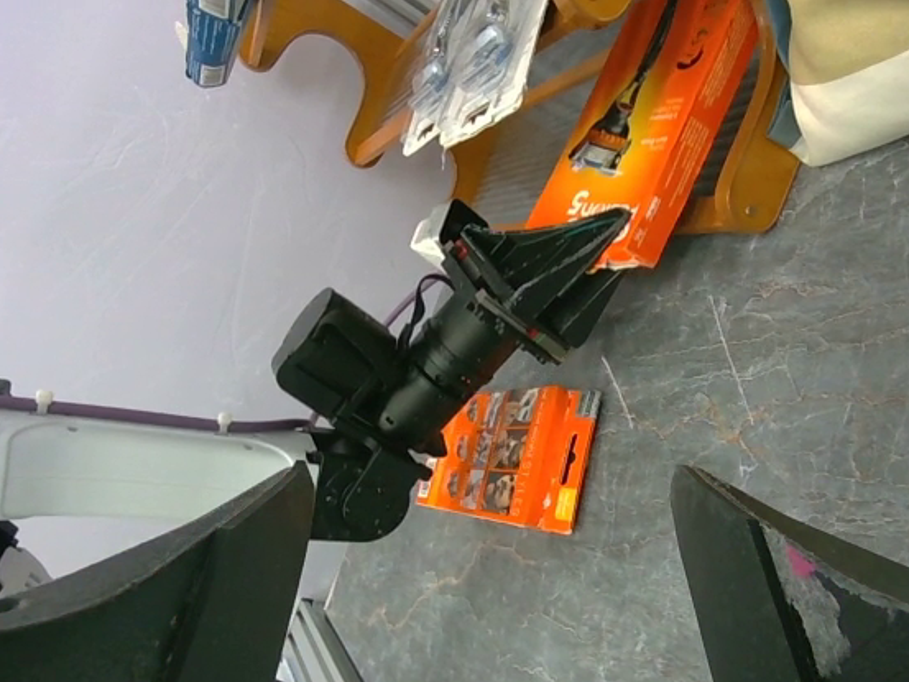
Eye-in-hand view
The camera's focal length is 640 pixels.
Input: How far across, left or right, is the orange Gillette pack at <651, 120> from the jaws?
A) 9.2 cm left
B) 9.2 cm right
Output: B
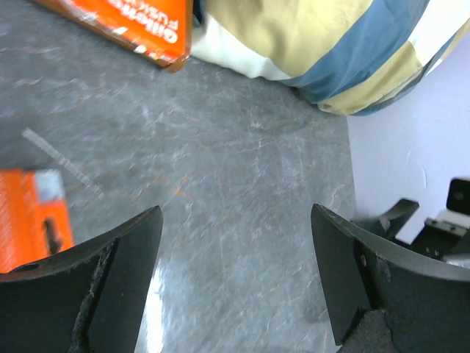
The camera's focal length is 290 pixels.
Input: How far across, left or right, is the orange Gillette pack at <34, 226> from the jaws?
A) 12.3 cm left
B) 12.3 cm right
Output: A
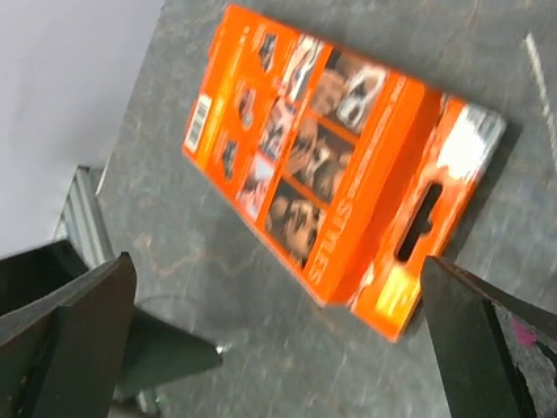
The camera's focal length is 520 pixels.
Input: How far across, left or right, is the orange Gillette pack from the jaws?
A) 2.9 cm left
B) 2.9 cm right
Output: B
